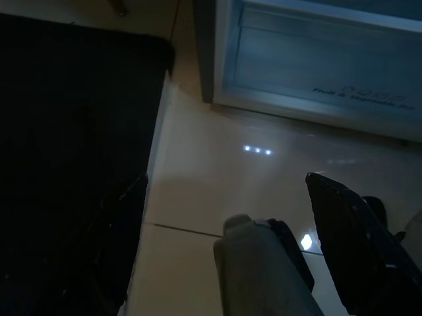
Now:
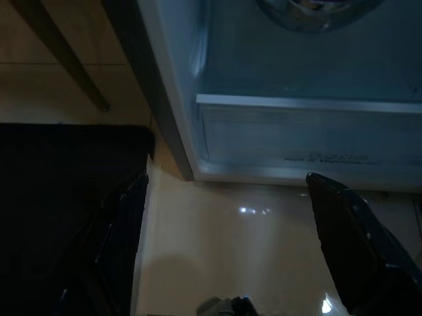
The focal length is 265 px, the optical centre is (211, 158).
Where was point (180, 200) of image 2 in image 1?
[195, 122]
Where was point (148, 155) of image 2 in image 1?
[167, 70]
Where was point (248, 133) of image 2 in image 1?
[286, 51]
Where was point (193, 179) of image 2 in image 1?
[211, 101]
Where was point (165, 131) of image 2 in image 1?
[198, 33]
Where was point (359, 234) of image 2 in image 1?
on the gripper
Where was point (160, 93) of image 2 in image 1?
out of view
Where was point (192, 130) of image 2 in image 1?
[227, 37]
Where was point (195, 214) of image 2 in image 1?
[208, 138]
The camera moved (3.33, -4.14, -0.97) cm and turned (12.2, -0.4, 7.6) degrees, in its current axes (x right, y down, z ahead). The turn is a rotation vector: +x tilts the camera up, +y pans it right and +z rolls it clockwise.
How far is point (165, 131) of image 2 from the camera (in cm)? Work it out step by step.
In image 1: (198, 33)
Lens distortion: small
With the camera's turn undone = (198, 33) rotated by (-12.2, 0.4, -7.6) degrees = (189, 99)
Disparity in y = 99 - 131 = -32 px
Pixels from centre = 99 - 158 = -59 px
Depth = (focal length * move down - pixels from centre * move ahead) / disparity = (265 * (-4.14) - (-59) * (-0.97)) / (-32) = (-1097.1 - 57.23) / (-32) = -1154.33 / (-32) = 36.1 cm
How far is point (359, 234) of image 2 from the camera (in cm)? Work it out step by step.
In image 1: it moves with the camera, so can't triangulate
Depth ≈ 7.0 cm
